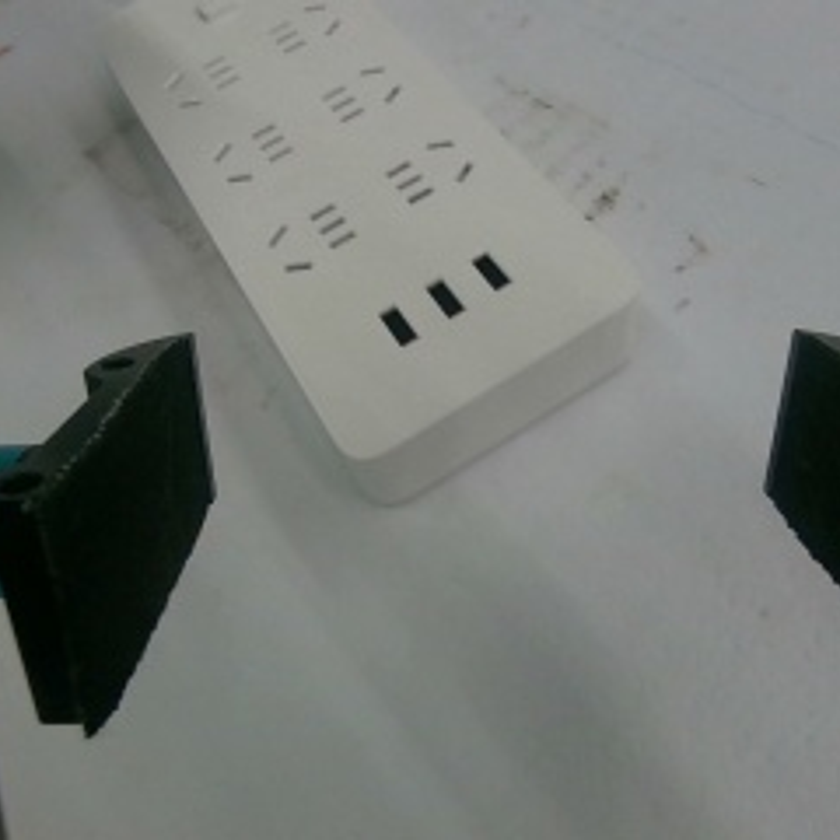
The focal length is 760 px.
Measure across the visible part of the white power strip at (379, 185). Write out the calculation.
Actual span ≈ 8.4 cm
Edges: (236, 272), (485, 122)
Apparent span = √((485 - 236)² + (272 - 122)²) = 291 px
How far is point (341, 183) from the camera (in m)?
0.220
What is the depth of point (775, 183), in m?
0.231
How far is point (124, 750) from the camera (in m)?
0.185
